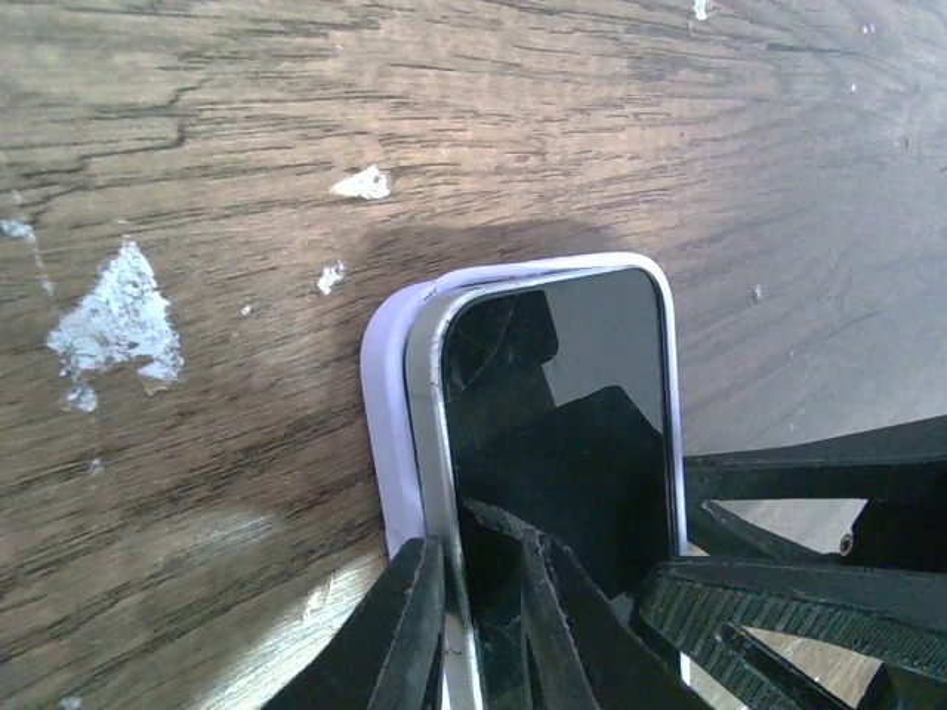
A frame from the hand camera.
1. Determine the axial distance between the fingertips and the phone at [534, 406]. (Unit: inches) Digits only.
0.7
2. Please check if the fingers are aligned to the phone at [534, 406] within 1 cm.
no
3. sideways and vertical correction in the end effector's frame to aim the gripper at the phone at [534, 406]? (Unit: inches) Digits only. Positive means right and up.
(0.4, 0.8)
